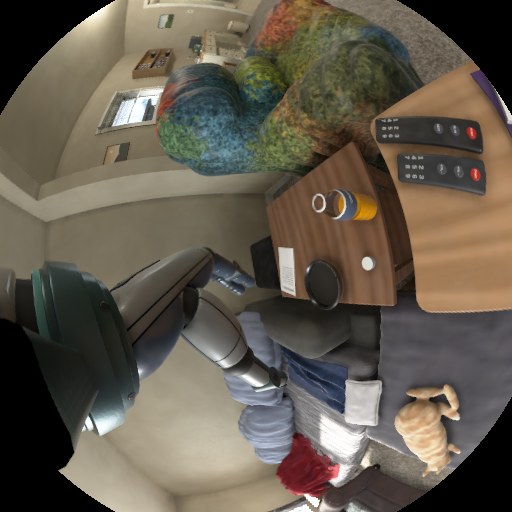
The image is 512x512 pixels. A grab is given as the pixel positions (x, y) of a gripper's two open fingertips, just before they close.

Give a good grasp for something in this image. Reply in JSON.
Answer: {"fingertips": [[366, 252], [373, 273]]}

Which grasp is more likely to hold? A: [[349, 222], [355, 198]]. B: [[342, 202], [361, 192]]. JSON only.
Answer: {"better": "B", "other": "slips"}

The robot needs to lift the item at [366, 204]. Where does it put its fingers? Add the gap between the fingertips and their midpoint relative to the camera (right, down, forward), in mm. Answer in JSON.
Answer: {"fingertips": [[347, 185], [349, 224]], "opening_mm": 80, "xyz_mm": [185, -102, 308]}

